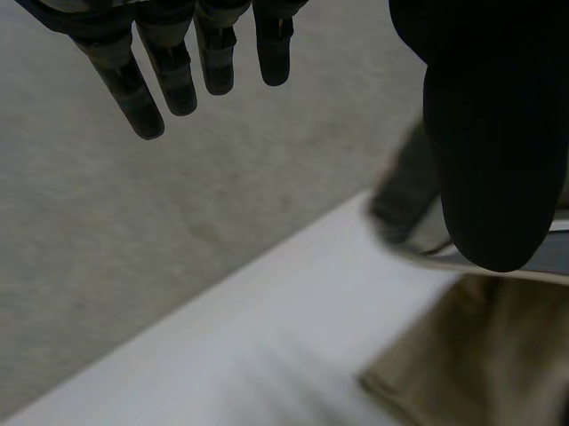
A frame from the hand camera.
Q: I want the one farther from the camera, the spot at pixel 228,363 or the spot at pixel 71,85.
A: The spot at pixel 71,85 is deeper.
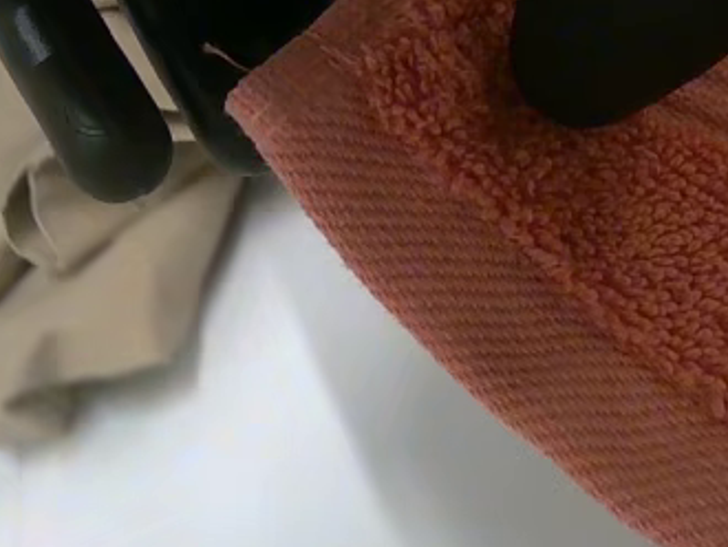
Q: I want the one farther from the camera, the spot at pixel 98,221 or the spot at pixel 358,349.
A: The spot at pixel 98,221 is deeper.
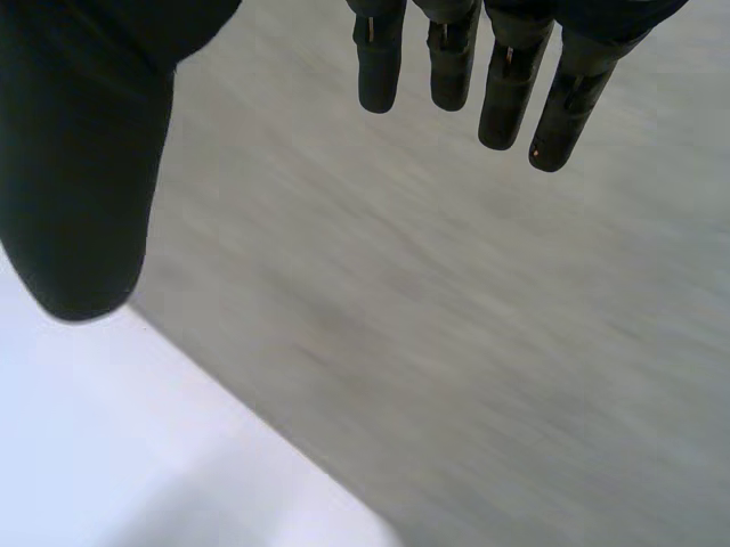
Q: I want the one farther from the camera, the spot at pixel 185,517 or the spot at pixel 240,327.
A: The spot at pixel 240,327 is deeper.
